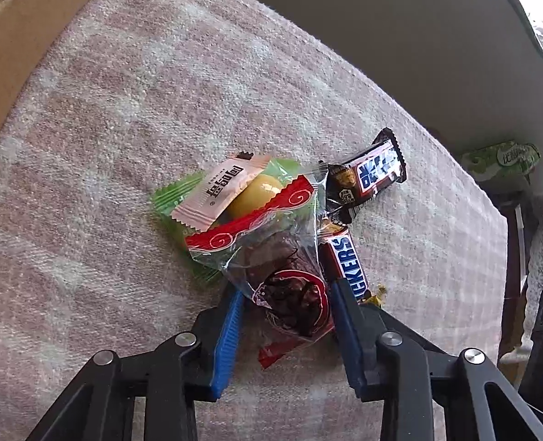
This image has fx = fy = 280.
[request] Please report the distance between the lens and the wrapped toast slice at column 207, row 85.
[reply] Wrapped toast slice not visible.
[request] what is distance of the surface at column 355, row 263 to the camera
[reply] 14.2 cm.
[request] Locate the yellow ball candy and estimate the distance from the camera (centimeters).
[reply] column 255, row 195, 12.2 cm
[request] Distance from the surface at column 365, row 103 to the surface at column 306, row 406?
[reply] 21.6 cm.
